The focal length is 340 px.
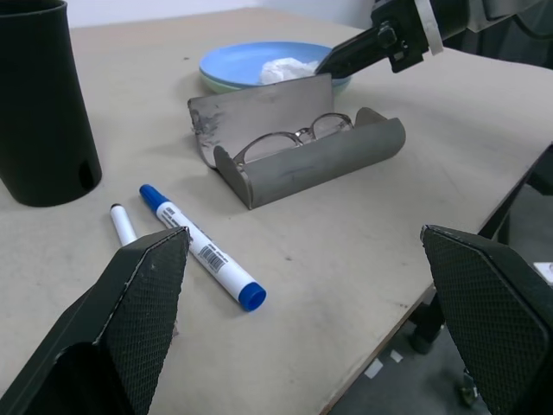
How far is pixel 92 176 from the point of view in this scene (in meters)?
0.248

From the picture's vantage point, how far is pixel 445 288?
0.290ft

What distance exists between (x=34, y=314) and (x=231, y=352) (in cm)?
10.1

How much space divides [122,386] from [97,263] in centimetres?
15.3

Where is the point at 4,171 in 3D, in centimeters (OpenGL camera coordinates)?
(-17.2, 2.3, -21.3)

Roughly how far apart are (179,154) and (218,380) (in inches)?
8.07

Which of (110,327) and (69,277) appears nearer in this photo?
(110,327)

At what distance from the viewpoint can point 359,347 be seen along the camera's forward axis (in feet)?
0.524

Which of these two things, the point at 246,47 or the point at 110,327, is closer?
the point at 110,327

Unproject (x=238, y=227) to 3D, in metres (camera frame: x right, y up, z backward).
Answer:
(-0.025, -0.013, -0.224)

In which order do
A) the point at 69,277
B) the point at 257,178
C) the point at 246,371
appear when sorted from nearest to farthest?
the point at 246,371
the point at 69,277
the point at 257,178

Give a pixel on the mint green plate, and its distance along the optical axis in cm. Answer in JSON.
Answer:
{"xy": [216, 84], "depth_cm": 37.3}

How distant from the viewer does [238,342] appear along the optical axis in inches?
6.25

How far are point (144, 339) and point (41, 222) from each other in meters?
0.198

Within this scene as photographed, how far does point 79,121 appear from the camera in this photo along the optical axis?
0.226 meters

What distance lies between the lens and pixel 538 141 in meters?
0.347

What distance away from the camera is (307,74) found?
358 mm

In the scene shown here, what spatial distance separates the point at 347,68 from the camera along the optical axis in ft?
1.117
